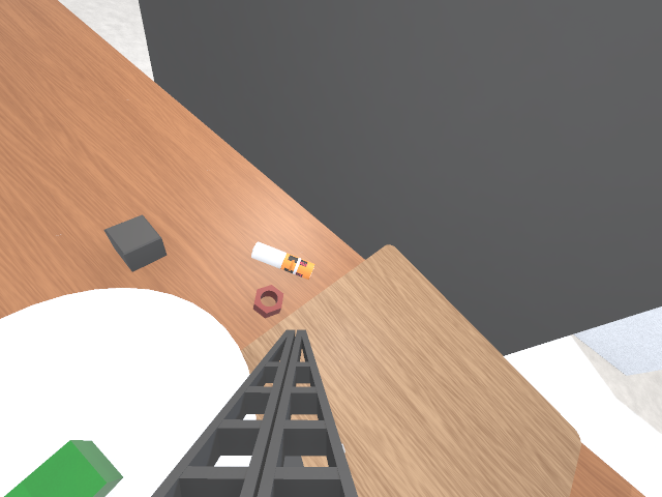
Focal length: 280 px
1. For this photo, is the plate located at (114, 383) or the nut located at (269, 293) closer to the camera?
the plate
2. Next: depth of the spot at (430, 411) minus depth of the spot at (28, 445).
0.090 metres
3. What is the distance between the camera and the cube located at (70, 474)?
0.151 metres
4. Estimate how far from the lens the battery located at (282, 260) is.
0.288 metres
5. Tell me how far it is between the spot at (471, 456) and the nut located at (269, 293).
0.237 metres
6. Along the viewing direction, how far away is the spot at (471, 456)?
0.253 metres
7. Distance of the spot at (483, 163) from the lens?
0.493 metres
